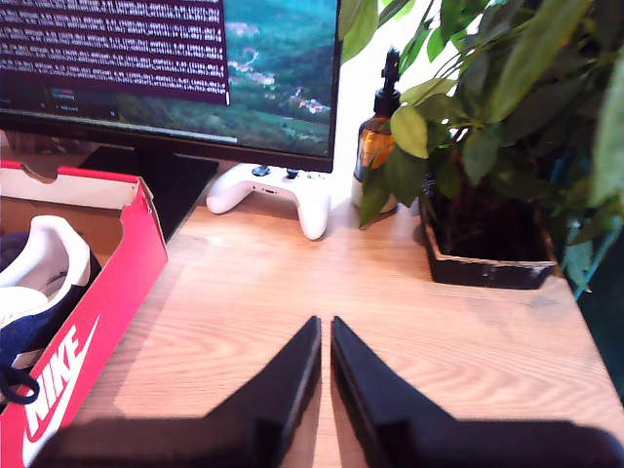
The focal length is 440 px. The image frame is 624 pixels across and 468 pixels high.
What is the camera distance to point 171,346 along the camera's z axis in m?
0.415

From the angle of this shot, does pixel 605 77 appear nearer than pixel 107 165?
Yes

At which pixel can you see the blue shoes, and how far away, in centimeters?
(38, 312), 33.0 centimeters

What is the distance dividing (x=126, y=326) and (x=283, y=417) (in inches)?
15.21

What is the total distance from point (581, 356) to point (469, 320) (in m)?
0.102

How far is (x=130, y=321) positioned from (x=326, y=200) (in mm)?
251

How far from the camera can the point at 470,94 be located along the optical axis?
0.355 m

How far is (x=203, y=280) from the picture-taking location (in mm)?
478

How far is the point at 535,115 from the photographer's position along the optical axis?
353 millimetres

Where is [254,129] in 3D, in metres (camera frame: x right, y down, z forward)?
(-0.060, -0.101, 0.427)

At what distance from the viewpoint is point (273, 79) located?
39.6 cm

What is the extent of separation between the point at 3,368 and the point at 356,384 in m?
0.294

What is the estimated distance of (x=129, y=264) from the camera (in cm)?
40.8

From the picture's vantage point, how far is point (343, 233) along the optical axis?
0.541m

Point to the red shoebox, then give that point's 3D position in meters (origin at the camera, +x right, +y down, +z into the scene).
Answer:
[97,322], at (-0.182, 0.073, 0.369)

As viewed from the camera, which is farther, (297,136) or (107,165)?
(107,165)

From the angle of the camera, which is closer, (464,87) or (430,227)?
(464,87)

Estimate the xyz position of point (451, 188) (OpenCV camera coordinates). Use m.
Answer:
(0.133, -0.045, 0.440)

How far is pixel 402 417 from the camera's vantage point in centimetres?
7.7
